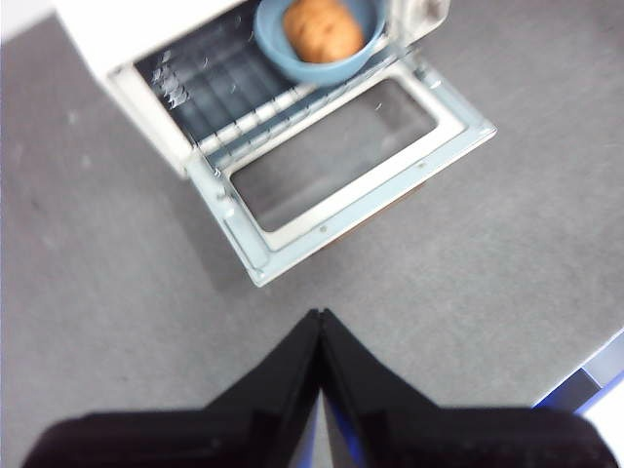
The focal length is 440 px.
Camera distance of the spot at pixel (276, 326)? I need it in millimeters. Return JSON.
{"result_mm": 458}
Find the distance between the spot at pixel (373, 17) and the camera. I need it in millimeters. Return JSON.
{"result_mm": 486}
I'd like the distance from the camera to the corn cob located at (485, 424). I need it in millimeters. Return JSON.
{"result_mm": null}
Estimate how far from the lens the oven located at (147, 29) is. I need it in millimeters. Return JSON.
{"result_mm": 340}
